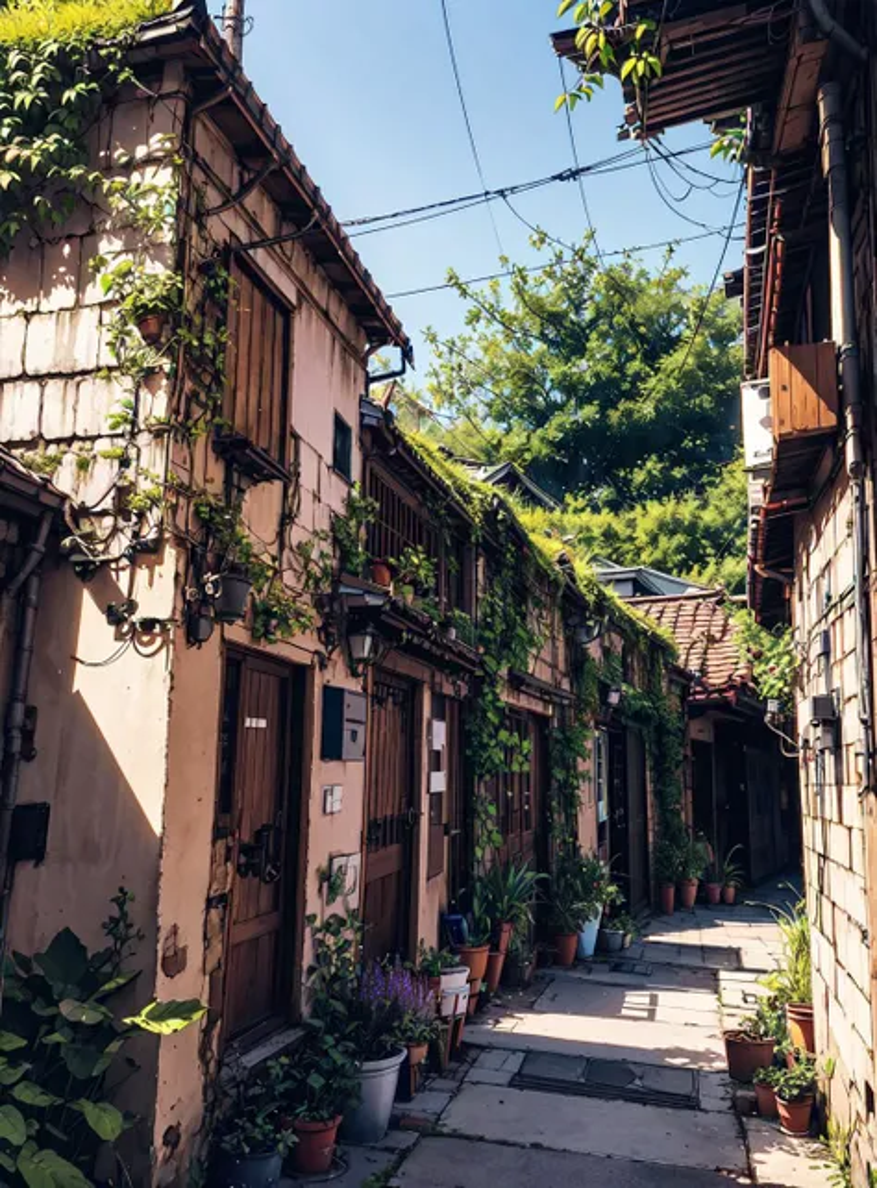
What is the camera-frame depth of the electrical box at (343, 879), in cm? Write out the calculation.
Edges: (346, 854), (346, 899)
True size across the line of sight ≈ 30.1 cm
Size in the image = 899 - 854 = 45 px
Focal length ≈ 950 px
Distance from the camera = focal length * true size / size in the image = 950 * 30.1 / 45 = 635.4 cm
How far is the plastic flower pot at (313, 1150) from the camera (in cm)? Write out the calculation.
Edges: (316, 1121), (316, 1176)
True size across the line of sight ≈ 28.3 cm
Size in the image = 1176 - 1121 = 55 px
Distance from the camera = focal length * true size / size in the image = 950 * 28.3 / 55 = 488.8 cm
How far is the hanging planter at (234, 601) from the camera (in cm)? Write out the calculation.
Edges: (238, 573), (227, 623)
True size across the line of sight ≈ 25.5 cm
Size in the image = sqrt((238 - 227)^2 + (623 - 573)^2) = 51 px
Distance from the camera = focal length * true size / size in the image = 950 * 25.5 / 51 = 475.0 cm
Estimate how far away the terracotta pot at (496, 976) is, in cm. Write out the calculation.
Edges: (498, 951), (491, 995)
True size across the line of sight ≈ 39.8 cm
Size in the image = sqrt((498 - 491)^2 + (995 - 951)^2) = 45 px
Distance from the camera = focal length * true size / size in the image = 950 * 39.8 / 45 = 840.2 cm
